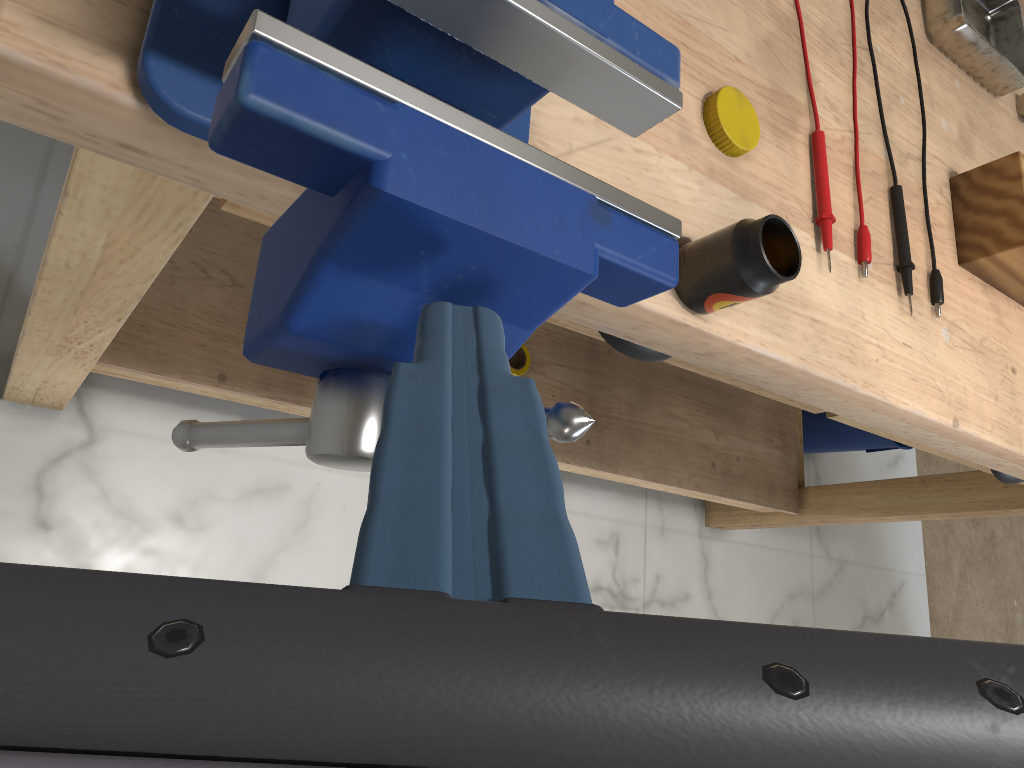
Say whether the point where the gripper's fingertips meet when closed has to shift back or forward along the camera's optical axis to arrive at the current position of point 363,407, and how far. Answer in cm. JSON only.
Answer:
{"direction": "forward", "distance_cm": 3.2}

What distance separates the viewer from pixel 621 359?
1.31 m

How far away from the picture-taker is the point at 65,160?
3.528ft

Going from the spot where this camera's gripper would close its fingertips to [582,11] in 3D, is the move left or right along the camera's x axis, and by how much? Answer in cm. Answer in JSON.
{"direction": "right", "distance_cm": 3.8}

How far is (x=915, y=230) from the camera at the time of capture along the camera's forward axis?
64.0 centimetres

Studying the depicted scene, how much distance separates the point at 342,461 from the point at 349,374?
2.8 centimetres

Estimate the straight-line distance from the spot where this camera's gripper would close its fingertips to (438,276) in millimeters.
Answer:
21

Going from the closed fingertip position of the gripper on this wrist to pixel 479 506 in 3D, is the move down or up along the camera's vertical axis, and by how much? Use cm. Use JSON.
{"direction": "down", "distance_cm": 2.9}

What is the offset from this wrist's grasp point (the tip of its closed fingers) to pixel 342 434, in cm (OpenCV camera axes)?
(-3.8, 2.6, 2.9)

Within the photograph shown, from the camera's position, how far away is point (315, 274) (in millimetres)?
207

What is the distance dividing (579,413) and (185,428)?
15.2cm

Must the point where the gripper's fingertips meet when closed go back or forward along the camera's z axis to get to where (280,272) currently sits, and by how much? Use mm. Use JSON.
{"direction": "forward", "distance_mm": 22}

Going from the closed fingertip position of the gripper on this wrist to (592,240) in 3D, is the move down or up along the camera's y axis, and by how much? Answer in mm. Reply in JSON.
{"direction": "up", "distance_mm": 32}

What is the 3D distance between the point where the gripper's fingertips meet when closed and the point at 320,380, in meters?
0.06

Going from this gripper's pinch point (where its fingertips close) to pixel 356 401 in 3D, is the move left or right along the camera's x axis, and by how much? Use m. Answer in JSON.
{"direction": "left", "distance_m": 0.034}

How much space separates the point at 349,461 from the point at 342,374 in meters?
0.03

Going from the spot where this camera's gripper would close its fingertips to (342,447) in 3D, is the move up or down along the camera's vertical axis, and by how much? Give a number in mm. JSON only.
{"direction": "down", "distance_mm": 30}

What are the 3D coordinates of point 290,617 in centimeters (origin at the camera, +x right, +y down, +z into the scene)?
(-2.1, 2.2, 7.2)

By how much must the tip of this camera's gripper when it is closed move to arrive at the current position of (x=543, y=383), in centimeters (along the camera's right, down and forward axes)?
(6.5, 1.0, 98.8)

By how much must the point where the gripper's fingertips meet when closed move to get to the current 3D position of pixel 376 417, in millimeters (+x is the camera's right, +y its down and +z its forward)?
(-28, 21, 34)
